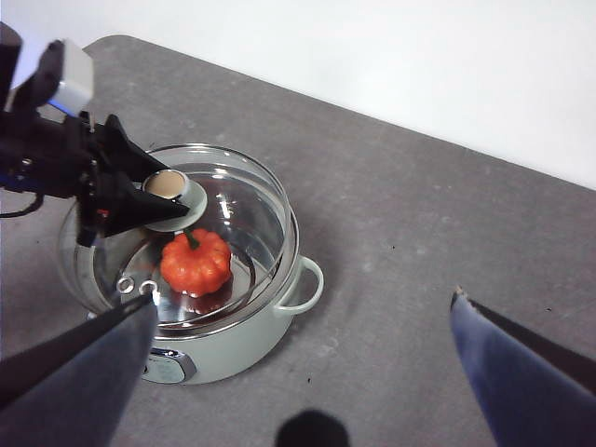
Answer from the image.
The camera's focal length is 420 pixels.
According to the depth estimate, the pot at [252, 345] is 45 cm from the camera.
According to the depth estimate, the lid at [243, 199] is 52 cm from the camera.
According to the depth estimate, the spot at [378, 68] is 77 cm from the camera.
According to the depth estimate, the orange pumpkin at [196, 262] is 47 cm from the camera.
